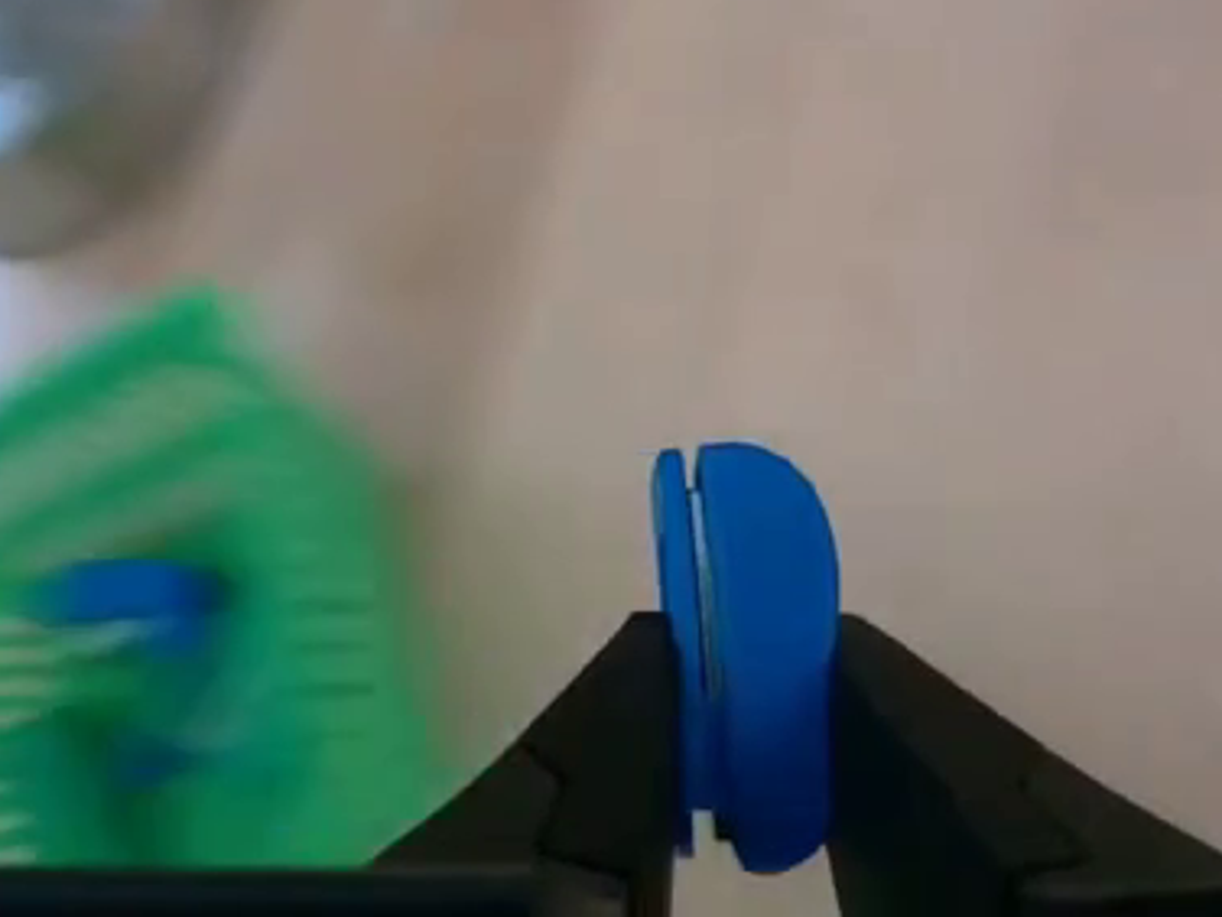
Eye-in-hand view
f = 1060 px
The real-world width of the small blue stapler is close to 14 millimeters.
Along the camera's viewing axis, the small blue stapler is 93 millimeters out.
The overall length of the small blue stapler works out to 39 millimeters.
